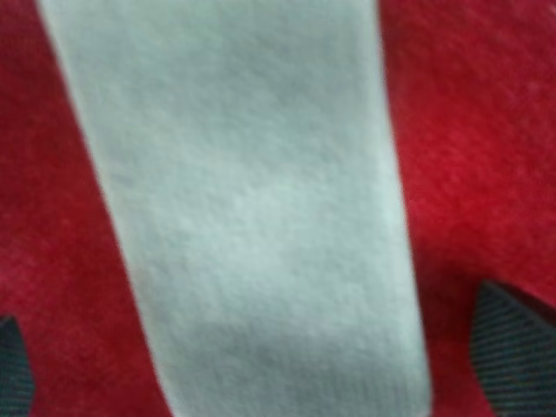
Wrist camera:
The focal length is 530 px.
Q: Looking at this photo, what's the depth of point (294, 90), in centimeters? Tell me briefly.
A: Point (294, 90) lies at roughly 8.5 centimeters from the camera.
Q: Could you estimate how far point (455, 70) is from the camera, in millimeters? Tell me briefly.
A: In camera coordinates, point (455, 70) has a depth of 107 millimeters.
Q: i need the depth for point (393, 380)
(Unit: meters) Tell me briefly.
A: From the lens, point (393, 380) is about 0.104 meters away.
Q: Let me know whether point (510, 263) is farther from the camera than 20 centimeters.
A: No
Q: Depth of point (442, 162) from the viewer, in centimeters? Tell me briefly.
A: Point (442, 162) appears at a camera distance of 11.4 centimeters.
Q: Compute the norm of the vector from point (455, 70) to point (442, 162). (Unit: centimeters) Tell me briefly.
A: The estimated distance from point (442, 162) to point (455, 70) is 1.9 centimeters.
